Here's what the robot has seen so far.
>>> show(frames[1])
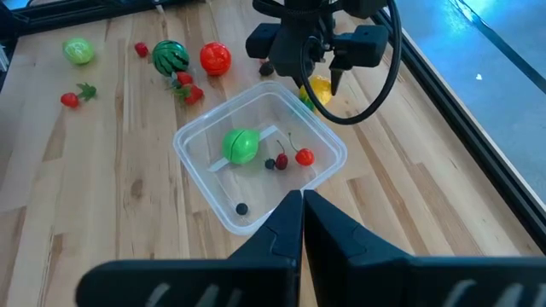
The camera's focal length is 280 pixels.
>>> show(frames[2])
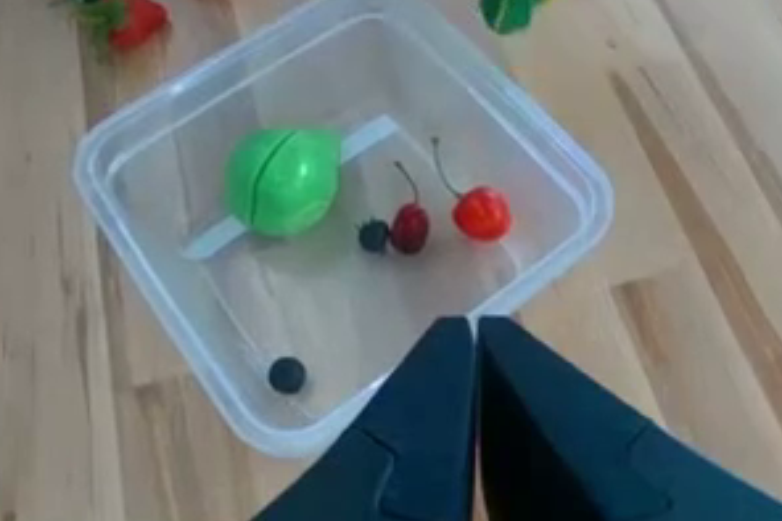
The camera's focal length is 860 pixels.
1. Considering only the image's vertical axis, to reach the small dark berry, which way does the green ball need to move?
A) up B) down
B
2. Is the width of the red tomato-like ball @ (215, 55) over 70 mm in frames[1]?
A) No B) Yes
A
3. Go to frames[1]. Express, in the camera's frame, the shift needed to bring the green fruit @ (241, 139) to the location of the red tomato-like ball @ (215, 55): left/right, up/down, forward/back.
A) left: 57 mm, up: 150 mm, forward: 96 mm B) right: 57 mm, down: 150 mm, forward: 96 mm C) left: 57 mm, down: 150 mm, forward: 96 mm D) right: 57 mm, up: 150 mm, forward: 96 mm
A
